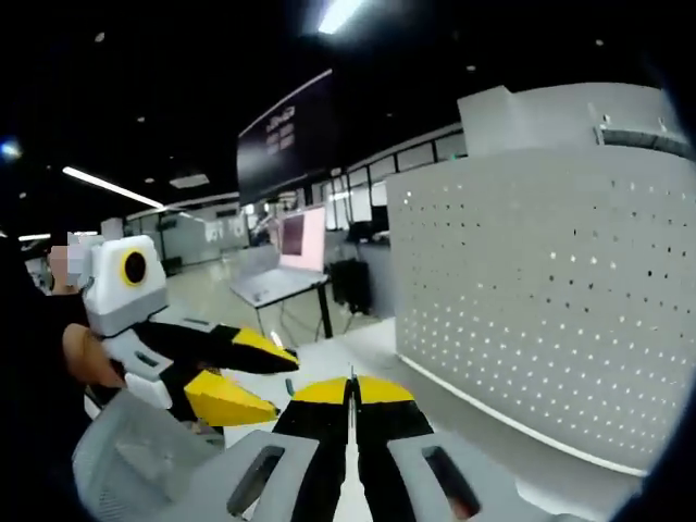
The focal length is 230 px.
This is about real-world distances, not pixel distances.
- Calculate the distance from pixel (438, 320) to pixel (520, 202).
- Somewhere around 22.3 cm.
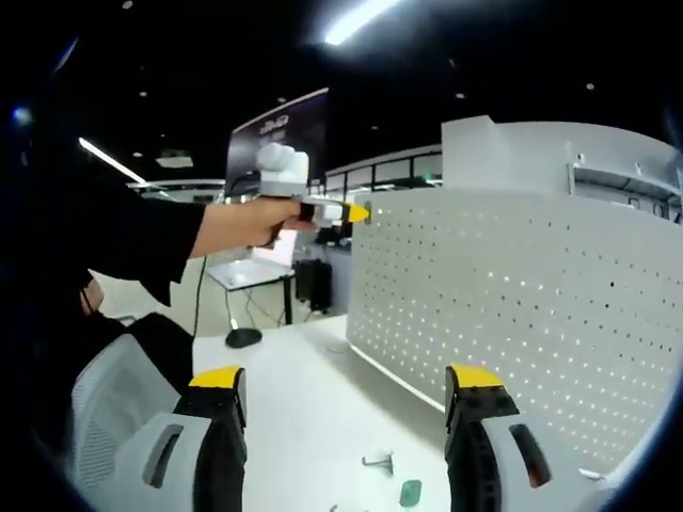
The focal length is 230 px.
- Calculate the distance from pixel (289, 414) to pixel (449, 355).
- Somewhere around 27.9 cm.
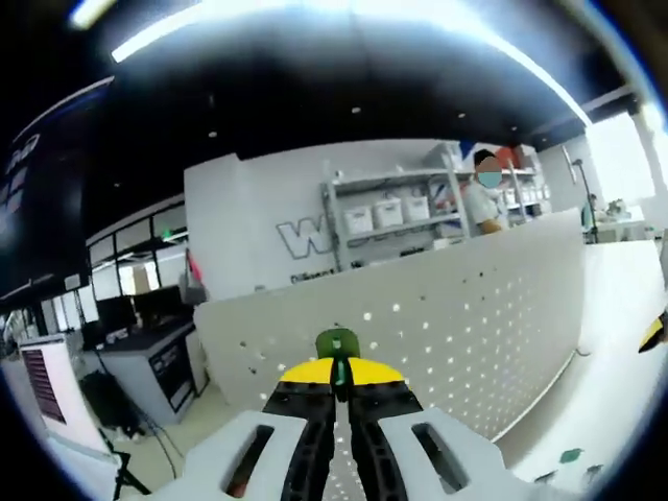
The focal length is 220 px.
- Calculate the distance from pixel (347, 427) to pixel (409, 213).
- Somewhere around 222.7 cm.
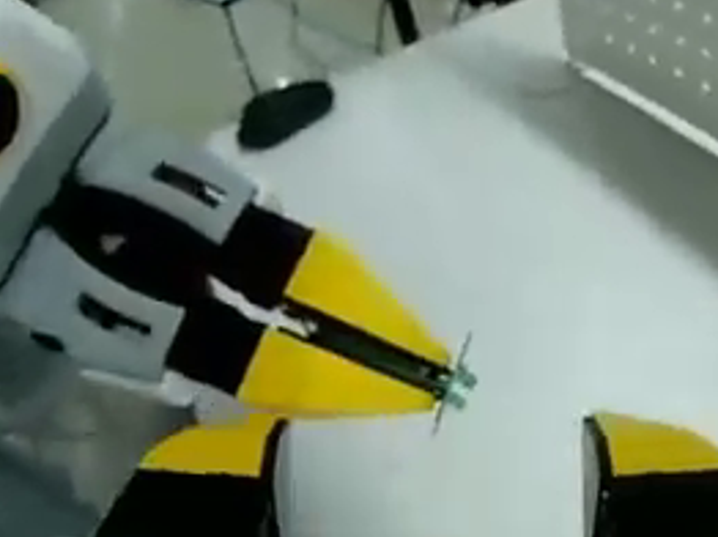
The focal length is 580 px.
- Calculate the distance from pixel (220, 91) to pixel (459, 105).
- Somewhere around 235.7 cm.
